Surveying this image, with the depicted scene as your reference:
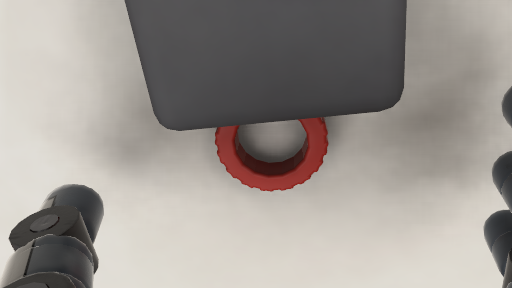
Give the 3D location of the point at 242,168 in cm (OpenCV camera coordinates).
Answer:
(-0.5, 0.9, 15.3)

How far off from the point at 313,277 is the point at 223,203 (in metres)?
0.059

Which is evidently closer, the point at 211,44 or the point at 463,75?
the point at 211,44

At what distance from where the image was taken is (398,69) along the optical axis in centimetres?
8.6

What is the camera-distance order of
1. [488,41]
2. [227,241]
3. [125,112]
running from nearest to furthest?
[488,41] → [125,112] → [227,241]

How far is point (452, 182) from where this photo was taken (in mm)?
164

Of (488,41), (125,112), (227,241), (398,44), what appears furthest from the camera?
(227,241)

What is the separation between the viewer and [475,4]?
13.3 centimetres

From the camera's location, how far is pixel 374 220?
0.573ft

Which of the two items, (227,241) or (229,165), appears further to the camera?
(227,241)

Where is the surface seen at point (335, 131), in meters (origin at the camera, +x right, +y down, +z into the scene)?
(0.031, -0.005, 0.157)

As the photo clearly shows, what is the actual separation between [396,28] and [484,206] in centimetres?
12.1

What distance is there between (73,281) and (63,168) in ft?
0.284

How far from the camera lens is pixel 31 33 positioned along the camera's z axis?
0.482ft

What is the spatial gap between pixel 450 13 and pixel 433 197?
0.075 metres

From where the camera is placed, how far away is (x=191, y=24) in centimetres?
8.3

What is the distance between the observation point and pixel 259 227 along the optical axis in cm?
18.0

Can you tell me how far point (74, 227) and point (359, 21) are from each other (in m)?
0.094

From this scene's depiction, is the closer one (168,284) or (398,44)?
(398,44)

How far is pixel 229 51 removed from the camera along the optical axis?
8.5cm

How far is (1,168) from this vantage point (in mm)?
174

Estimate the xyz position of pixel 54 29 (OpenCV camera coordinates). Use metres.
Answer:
(-0.074, -0.042, 0.146)

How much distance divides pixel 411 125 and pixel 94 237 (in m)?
0.121
